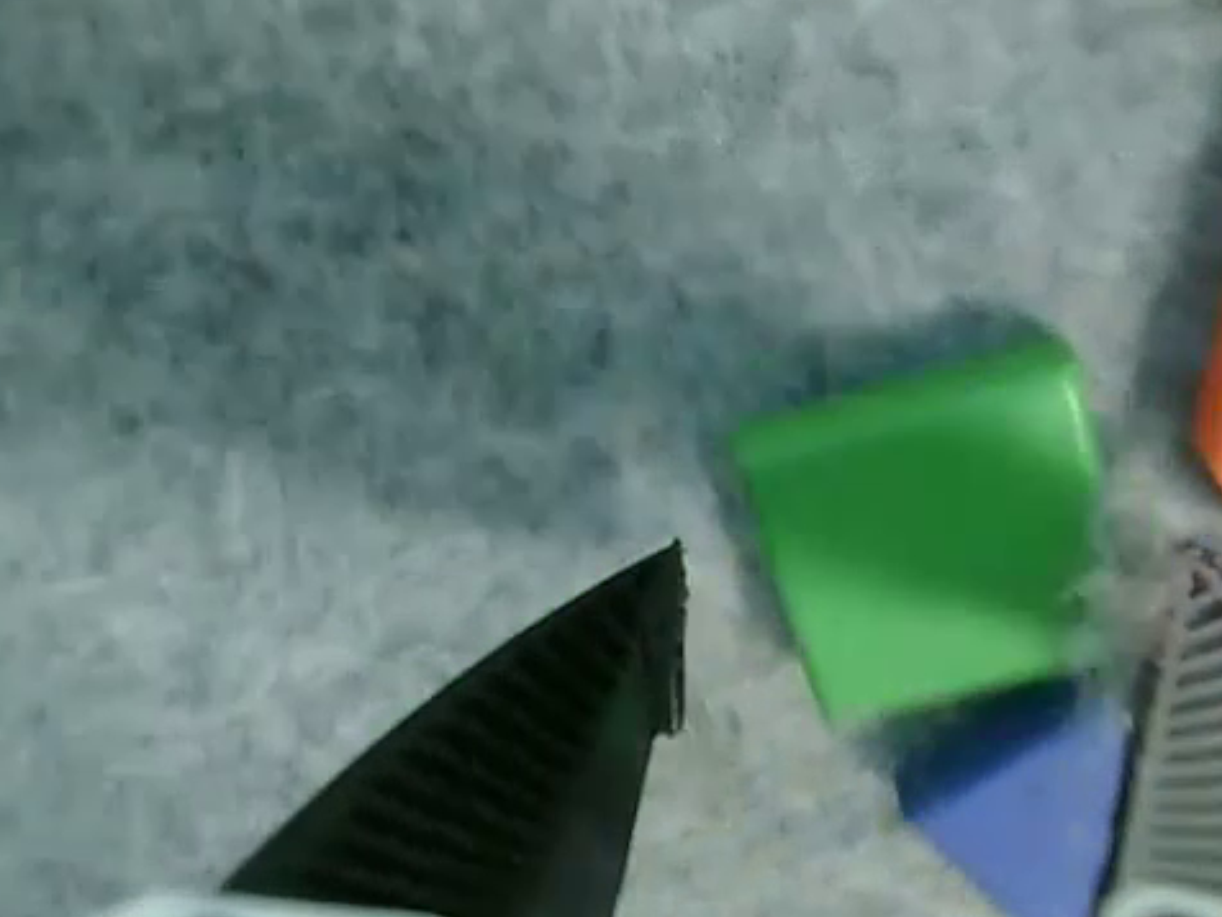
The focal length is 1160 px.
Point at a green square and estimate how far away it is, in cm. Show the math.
Location: (920, 502)
Endpoints: (779, 585), (1097, 492)
Size in the image = √((1097 - 779)² + (585 - 492)²) = 331 px
Actual size ≈ 3.3 cm
Distance = focal length × actual size / size in the image = 1160 × 3.3 / 331 = 11.6 cm
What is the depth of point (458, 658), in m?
0.140
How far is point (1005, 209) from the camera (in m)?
0.113
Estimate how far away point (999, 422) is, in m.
0.110
